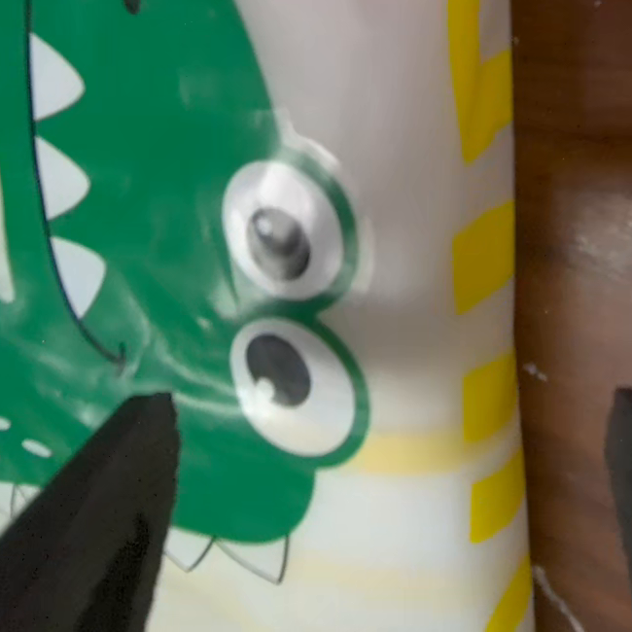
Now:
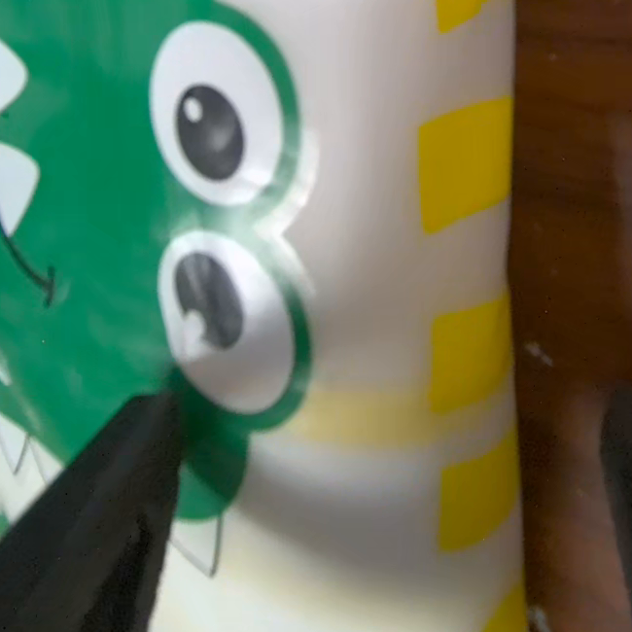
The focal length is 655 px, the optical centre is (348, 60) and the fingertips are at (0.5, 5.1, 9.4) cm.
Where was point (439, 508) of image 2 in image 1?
[470, 511]
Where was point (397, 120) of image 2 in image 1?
[435, 232]
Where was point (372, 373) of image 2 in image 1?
[417, 419]
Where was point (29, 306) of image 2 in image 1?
[98, 377]
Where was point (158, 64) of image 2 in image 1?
[229, 189]
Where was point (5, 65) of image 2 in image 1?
[67, 175]
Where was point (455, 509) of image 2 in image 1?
[482, 510]
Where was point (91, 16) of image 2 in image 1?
[160, 142]
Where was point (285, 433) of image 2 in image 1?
[346, 468]
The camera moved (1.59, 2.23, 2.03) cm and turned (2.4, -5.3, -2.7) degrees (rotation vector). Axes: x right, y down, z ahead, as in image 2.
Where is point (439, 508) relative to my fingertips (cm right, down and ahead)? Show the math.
Match in image 1: (470, 511)
Lens distortion: small
With the camera's turn undone = (470, 511) rotated by (-2.4, 5.3, 2.7) degrees = (515, 570)
Shift in x = 515 - 439 = 76 px
Pixels from centre = 515 - 348 = 167 px
Depth = (focal length × move right - pixels from centre × move ahead) / shift = (655 × 1.59 - 167 × 2.03) / 76 = (1041.45 - 339.01) / 76 = 702.44 / 76 = 9.2 cm
Right of the camera ≈ 1.3 cm
Down from the camera ≈ 5.9 cm
Offset = (right, down, depth) - fingertips = (1.3, 5.9, 9.2) - (0.5, 5.1, 9.4) = (0.8, 0.8, -0.2) cm
Would closing now pinch that exact spot? yes
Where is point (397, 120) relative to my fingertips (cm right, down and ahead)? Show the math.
Match in image 1: (435, 232)
Lens distortion: small
With the camera's turn undone = (435, 232) rotated by (-2.4, 5.3, 2.7) degrees = (490, 270)
Shift in y = 270 - 120 = 150 px
Pixels from centre = 270 - 60 = 210 px
Depth = (focal length × move down - pixels from centre × move ahead) / shift = (655 × 2.23 - 210 × 2.03) / 150 = (1460.65 - 426.3) / 150 = 1034.35 / 150 = 6.9 cm
Right of the camera = (x - centre x) × depth / focal length = (397 - 348) × 6.9 / 655 = 0.5 cm
Down from the camera = (y - centre y) × depth / focal length = (120 - 60) × 6.9 / 655 = 0.6 cm
Offset = (right, down, depth) - fingertips = (0.5, 0.6, 6.9) - (0.5, 5.1, 9.4) = (0.0, -4.5, -2.5) cm
Would closing now pinch that exact spot? no
